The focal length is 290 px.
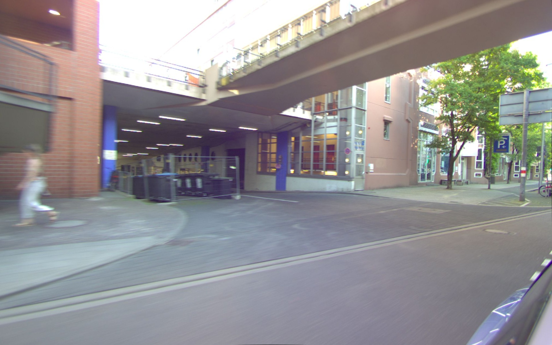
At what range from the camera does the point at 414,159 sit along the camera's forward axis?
75.2ft

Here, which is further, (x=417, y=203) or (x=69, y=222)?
(x=417, y=203)

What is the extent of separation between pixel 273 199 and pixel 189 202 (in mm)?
3843

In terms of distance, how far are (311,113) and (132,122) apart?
43.2 feet

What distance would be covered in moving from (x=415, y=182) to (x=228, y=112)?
52.8 ft

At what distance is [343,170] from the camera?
20163 mm

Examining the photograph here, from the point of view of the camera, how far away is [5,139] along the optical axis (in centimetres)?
690

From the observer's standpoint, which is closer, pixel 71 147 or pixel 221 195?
pixel 71 147

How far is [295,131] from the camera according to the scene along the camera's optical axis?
2335 cm

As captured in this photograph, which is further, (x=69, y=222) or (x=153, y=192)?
(x=153, y=192)

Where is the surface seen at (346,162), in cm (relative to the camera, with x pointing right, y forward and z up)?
(571, 2197, 53)

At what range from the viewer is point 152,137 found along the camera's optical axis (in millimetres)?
27659

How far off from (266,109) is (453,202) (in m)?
10.3

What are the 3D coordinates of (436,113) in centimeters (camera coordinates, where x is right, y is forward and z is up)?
(1475, 2559, 482)

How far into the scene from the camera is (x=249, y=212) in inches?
358

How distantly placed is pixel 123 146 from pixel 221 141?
14.2m

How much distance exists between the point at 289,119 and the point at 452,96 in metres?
10.2

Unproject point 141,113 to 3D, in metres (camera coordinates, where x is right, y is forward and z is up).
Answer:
(-7.55, 16.50, 3.07)

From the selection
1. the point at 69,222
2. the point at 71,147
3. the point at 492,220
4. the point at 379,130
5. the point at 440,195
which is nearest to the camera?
the point at 69,222

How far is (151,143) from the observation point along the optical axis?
34471 millimetres

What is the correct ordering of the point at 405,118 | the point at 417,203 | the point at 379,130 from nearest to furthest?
the point at 417,203 < the point at 379,130 < the point at 405,118

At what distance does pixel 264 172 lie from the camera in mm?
24529

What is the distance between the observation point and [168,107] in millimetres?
15165
